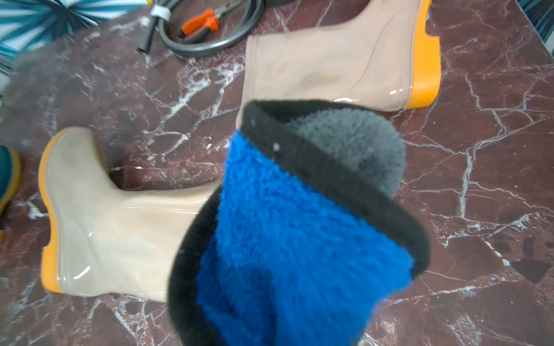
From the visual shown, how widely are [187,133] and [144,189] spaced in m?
0.121

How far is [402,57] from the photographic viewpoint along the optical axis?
9.48 inches

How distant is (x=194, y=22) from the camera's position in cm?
40.5

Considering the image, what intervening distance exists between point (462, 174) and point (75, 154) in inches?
21.94

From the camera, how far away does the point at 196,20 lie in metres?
0.404

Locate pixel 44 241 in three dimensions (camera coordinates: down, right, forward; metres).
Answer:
(0.127, -0.433, 0.369)

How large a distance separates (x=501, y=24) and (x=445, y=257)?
323mm

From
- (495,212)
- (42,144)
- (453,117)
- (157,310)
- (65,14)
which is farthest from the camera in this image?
(65,14)

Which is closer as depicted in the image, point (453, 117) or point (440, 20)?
point (453, 117)

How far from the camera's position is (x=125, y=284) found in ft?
0.893

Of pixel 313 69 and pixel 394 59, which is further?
pixel 313 69

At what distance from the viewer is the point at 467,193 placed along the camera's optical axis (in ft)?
0.786

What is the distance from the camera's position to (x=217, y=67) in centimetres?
38.1

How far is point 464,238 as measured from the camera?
9.01 inches

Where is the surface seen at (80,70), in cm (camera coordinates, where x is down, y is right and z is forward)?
(-23.1, -47.3, 47.9)

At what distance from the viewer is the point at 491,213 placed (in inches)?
9.03

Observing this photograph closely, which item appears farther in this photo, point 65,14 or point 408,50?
point 65,14

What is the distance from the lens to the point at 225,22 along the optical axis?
0.407 meters

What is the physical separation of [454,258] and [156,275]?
37.2 centimetres

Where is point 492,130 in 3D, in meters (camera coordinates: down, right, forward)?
(-0.048, 0.284, 0.250)

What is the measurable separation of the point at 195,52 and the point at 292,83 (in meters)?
0.210

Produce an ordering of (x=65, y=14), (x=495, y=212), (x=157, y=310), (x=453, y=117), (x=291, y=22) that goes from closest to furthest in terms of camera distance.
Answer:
(x=495, y=212), (x=453, y=117), (x=157, y=310), (x=291, y=22), (x=65, y=14)

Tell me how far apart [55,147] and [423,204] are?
0.536m
